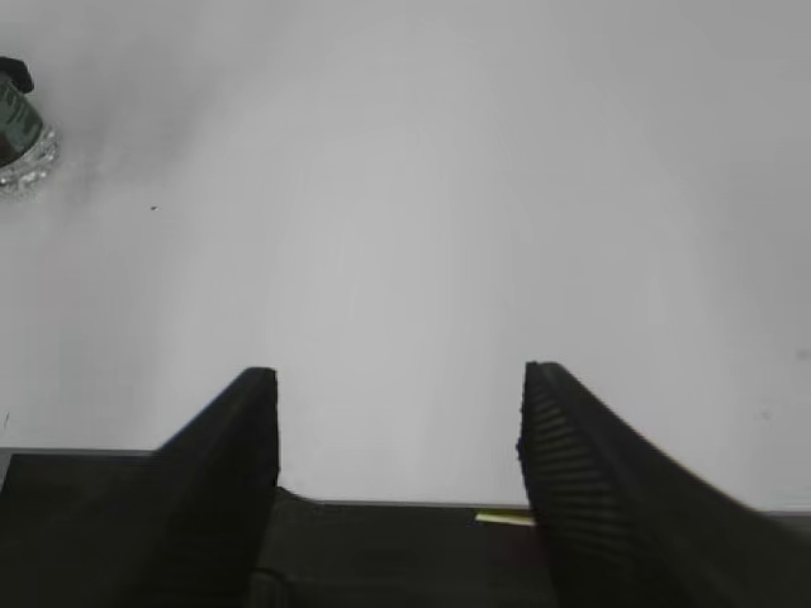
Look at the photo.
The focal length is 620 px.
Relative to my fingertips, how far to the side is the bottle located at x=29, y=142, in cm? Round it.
left by 23 centimetres

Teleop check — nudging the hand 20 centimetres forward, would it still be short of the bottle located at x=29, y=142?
yes

